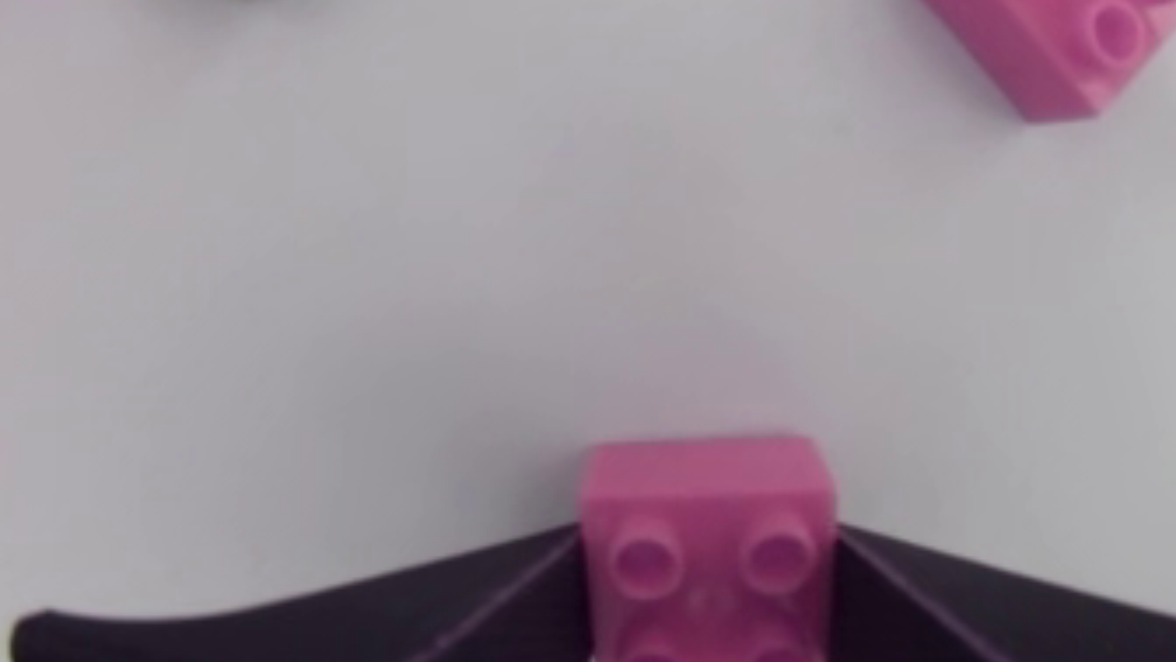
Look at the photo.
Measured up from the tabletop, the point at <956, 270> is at 0 millimeters.
